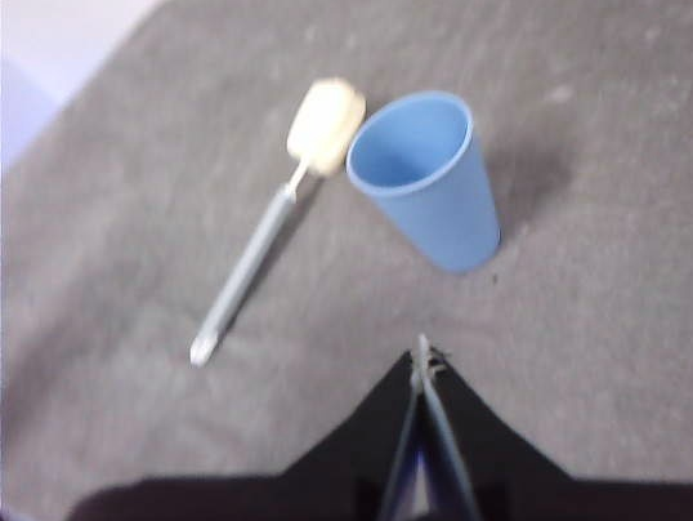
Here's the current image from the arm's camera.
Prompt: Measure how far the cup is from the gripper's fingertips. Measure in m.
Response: about 0.278 meters

